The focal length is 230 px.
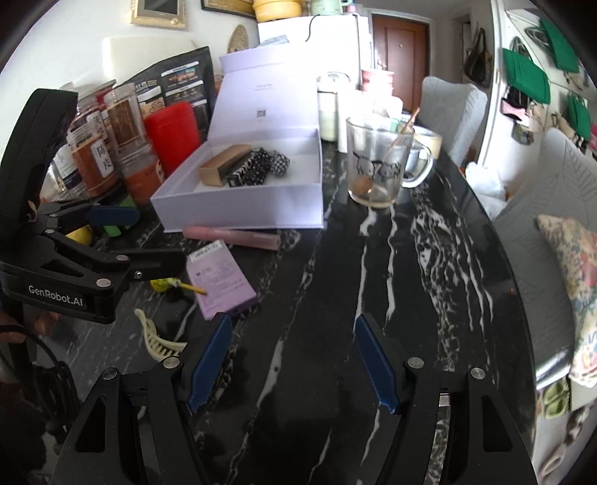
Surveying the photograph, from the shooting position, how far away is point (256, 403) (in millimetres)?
144

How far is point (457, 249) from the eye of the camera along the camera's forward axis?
229mm

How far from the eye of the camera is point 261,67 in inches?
16.18

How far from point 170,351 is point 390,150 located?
0.294 m

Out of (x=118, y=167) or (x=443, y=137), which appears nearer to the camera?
(x=118, y=167)

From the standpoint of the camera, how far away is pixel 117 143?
0.888 ft

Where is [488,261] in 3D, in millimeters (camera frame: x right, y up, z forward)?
(241, -9, 209)

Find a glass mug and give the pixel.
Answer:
[380,163]

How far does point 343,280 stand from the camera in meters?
0.216

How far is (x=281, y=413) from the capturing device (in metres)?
0.138

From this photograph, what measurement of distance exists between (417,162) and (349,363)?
1.136 feet

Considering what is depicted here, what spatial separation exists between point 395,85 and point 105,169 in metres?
4.002

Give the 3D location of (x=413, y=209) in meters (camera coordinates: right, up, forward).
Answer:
(0.167, 0.064, 0.286)

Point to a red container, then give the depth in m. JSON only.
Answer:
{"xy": [174, 133], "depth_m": 0.329}

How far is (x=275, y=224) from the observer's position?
27.4cm

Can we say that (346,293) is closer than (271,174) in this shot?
Yes

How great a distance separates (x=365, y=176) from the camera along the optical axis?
0.843ft

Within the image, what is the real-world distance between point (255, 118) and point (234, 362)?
0.420m
